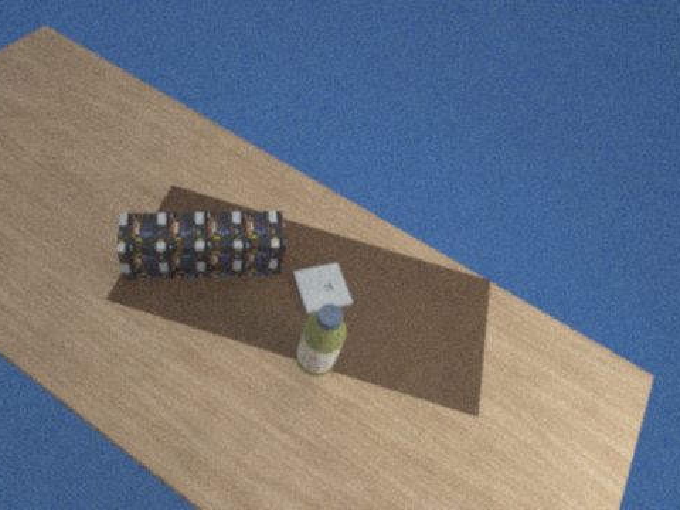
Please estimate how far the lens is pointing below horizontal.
54°
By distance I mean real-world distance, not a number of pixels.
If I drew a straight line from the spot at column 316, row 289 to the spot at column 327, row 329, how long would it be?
165 mm
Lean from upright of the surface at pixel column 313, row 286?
90°
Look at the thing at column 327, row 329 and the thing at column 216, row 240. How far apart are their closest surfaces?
116 mm
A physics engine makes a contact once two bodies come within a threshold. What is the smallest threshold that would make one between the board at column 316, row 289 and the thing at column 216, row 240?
17 mm
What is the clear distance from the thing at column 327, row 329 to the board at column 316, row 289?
42 mm
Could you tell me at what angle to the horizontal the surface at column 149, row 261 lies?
90°
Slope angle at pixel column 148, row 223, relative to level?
0°
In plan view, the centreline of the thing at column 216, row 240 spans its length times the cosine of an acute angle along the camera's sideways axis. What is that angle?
9°
